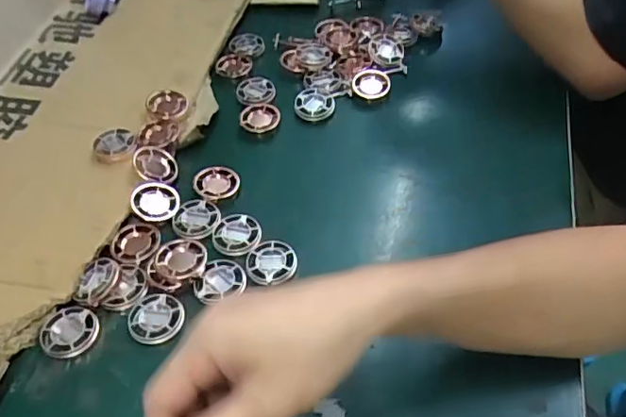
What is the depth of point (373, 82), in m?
0.56
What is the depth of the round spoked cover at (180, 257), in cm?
41.8
